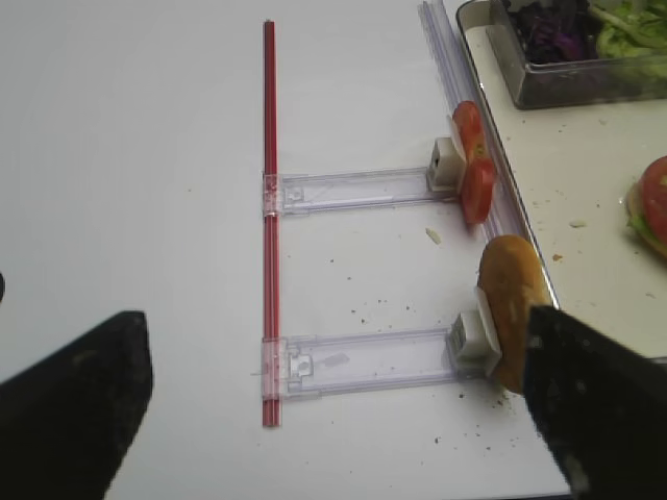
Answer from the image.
* **distance from fingertips to the red rod:** 10 inches
